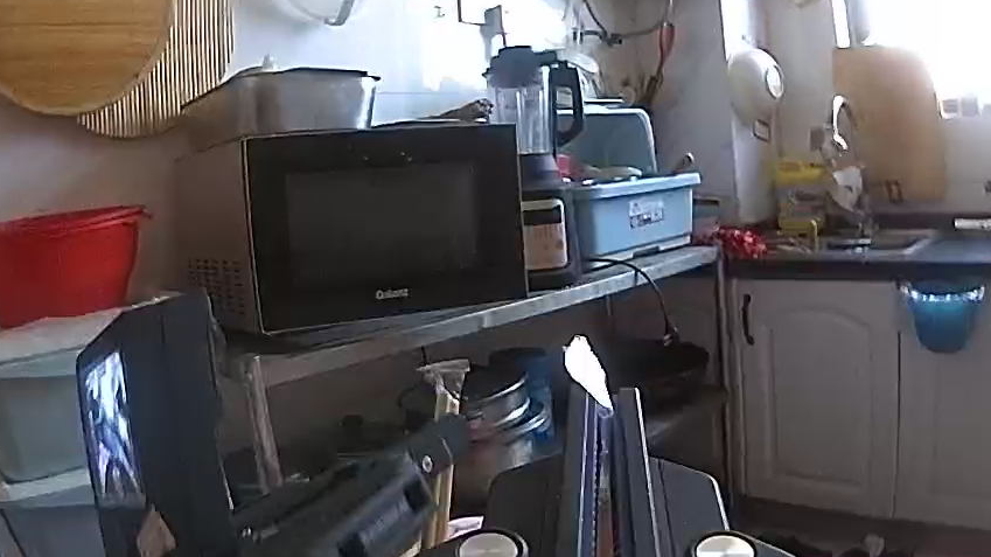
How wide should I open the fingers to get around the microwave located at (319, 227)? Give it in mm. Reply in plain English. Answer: The microwave located at (319, 227) measures 251 millimetres across.
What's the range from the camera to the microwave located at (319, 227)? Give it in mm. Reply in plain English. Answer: The range from the camera to the microwave located at (319, 227) is 894 millimetres.
